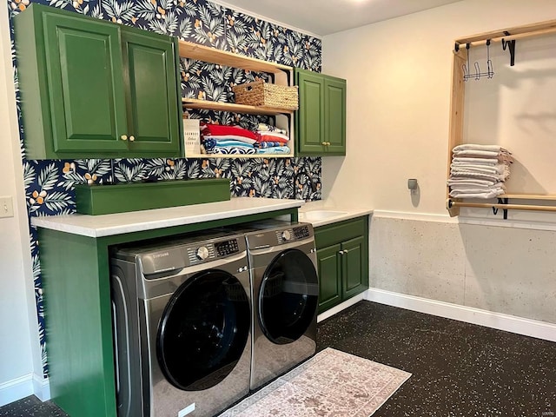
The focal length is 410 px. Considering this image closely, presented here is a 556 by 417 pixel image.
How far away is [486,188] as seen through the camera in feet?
9.74

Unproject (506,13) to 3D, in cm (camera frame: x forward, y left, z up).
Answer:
(300, -167, 143)

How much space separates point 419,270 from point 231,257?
82.3 inches

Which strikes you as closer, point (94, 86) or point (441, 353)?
point (94, 86)

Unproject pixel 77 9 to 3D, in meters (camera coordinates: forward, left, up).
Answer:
(2.40, 1.17, 1.16)

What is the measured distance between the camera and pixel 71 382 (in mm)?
2145

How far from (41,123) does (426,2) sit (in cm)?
287

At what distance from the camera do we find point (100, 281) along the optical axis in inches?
72.5

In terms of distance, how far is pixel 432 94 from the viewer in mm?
3428

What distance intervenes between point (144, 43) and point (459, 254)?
2.81 metres

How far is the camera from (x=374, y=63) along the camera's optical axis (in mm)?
3738

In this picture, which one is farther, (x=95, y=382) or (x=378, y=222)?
(x=378, y=222)

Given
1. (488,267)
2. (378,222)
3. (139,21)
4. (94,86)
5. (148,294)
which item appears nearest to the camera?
(148,294)

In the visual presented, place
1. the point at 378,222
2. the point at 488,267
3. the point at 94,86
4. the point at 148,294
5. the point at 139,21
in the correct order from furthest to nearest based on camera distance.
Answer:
1. the point at 378,222
2. the point at 488,267
3. the point at 139,21
4. the point at 94,86
5. the point at 148,294

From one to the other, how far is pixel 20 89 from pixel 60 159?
424mm

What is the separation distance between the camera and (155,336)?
1.82m

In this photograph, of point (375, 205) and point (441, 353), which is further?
point (375, 205)

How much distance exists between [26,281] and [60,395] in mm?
654

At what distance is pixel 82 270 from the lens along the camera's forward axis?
1940mm

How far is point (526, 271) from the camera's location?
307cm

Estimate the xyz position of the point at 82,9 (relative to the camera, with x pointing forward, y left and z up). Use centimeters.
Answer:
(242, 115, 117)

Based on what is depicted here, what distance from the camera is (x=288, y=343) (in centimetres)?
258

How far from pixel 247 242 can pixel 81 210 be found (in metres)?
0.98
